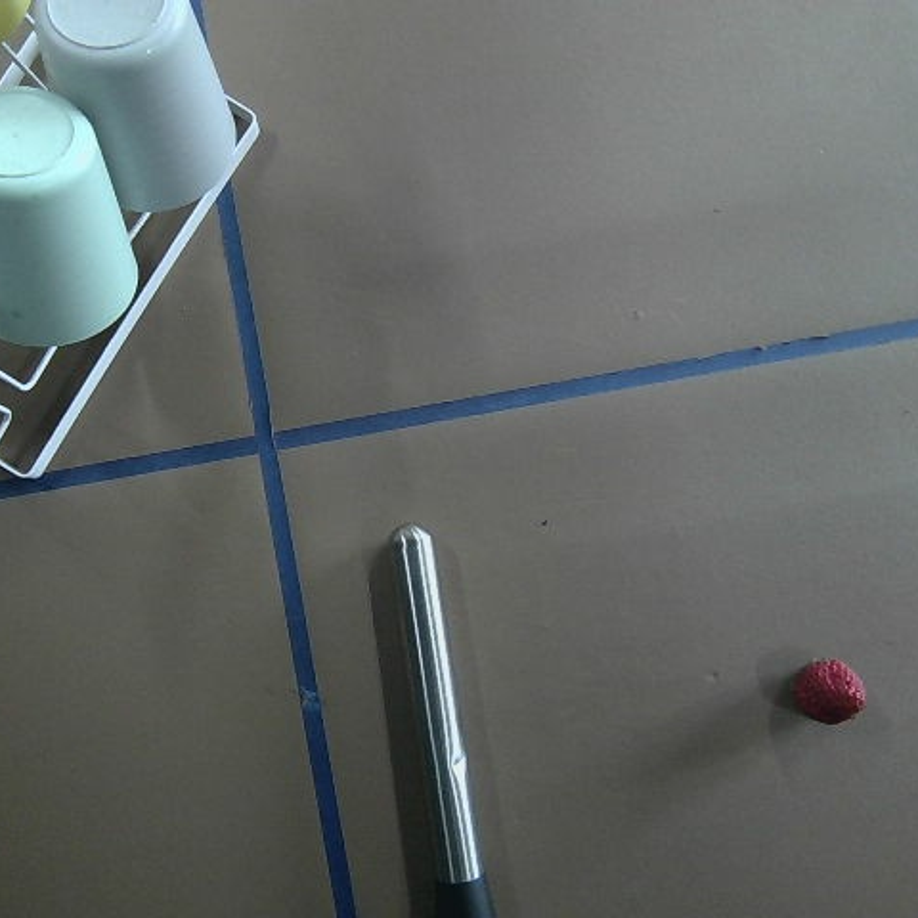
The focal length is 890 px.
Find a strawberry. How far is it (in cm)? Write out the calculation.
Pixel: (829, 689)
Endpoints: (797, 707), (857, 677)
Apparent size = sqrt((857 - 797)**2 + (707 - 677)**2) = 67 px
Actual size ~ 3.1 cm
Depth = focal length * actual size / apparent size = 890 * 3.1 / 67 = 41.2 cm
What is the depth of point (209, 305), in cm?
47.2
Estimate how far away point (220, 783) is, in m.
0.449
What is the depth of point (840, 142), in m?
0.476
